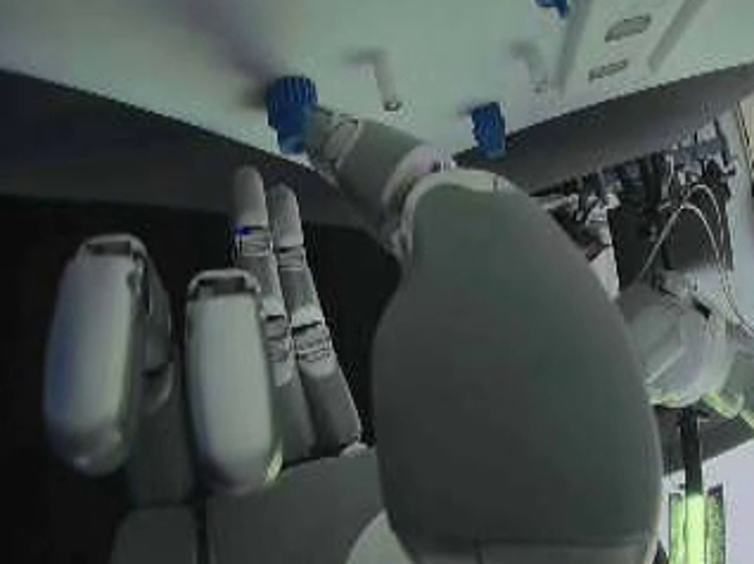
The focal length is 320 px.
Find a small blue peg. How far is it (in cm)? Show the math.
Position in the image: (292, 105)
Endpoints: (290, 77), (290, 152)
Size in the image = 152 - 77 = 75 px
Real size ≈ 2.7 cm
Depth = focal length · real size / size in the image = 320 · 2.7 / 75 = 11.5 cm
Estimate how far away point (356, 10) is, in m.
0.097
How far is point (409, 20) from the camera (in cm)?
10.8
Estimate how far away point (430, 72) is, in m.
0.145
